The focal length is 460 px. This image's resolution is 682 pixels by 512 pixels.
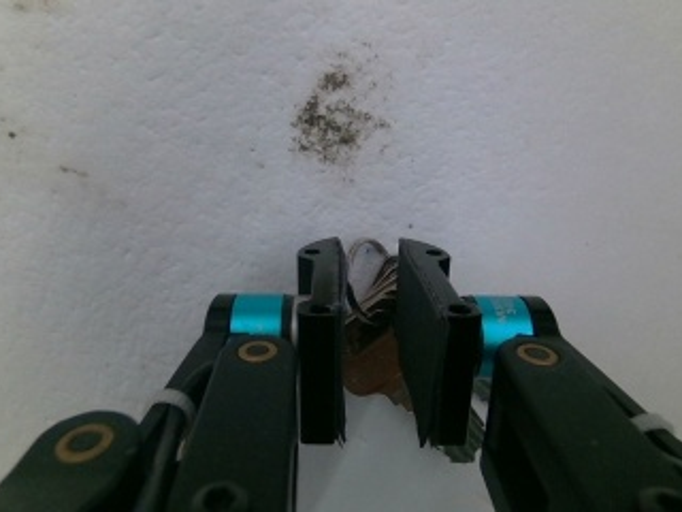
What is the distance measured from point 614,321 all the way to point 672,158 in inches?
1.85

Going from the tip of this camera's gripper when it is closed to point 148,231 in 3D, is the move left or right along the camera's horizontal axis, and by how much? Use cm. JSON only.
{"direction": "left", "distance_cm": 5.3}

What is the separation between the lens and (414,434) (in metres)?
0.131

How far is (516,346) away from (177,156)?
8.6 cm

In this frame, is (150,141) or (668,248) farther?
(668,248)

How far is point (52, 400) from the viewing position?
0.116m

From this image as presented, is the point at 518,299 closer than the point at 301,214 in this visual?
Yes

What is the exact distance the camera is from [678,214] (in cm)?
13.1

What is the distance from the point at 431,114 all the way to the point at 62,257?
9.8 cm

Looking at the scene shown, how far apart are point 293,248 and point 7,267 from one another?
7.0 cm

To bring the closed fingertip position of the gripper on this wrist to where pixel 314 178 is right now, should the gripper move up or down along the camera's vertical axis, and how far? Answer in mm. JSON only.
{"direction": "up", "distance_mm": 27}

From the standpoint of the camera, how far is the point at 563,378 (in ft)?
0.210

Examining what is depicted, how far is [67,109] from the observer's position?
0.106 metres

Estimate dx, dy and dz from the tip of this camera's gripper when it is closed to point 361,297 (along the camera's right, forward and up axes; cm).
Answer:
(-0.1, -0.9, -0.2)

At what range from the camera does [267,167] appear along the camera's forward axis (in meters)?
0.114

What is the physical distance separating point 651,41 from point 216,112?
11.3 cm

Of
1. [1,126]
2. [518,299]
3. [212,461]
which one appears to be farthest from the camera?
[1,126]

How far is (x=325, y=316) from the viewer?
0.072 m

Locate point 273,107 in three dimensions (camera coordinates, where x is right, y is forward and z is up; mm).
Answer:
(-16, 112, 36)

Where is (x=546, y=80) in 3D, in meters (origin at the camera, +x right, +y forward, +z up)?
(0.052, 0.120, 0.045)

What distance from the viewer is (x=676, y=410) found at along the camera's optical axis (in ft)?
0.469

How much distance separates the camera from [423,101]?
4.58 inches

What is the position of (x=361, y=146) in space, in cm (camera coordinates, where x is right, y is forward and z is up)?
(0.5, 11.6, 2.7)

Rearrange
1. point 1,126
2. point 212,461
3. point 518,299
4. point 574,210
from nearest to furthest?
point 212,461, point 518,299, point 1,126, point 574,210

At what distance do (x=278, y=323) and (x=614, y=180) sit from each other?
10.3 centimetres

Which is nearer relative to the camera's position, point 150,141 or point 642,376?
point 150,141

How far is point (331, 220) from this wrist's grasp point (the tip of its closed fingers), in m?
0.019
